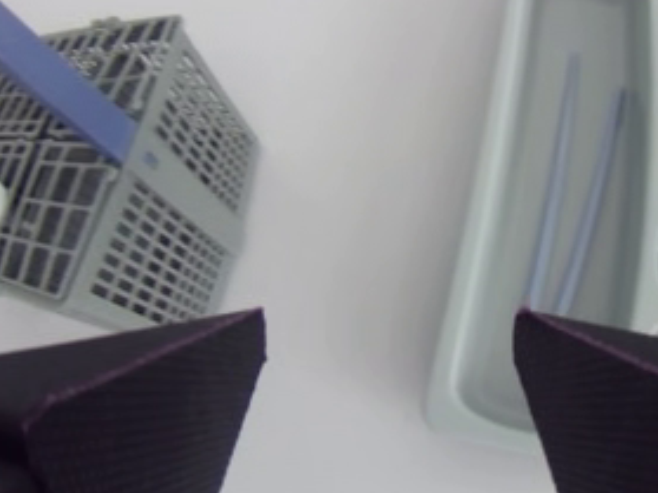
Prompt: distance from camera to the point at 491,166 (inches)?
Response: Around 9.5 in.

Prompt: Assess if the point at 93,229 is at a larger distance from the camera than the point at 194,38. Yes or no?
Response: No.

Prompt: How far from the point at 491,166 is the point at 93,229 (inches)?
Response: Around 7.0 in.

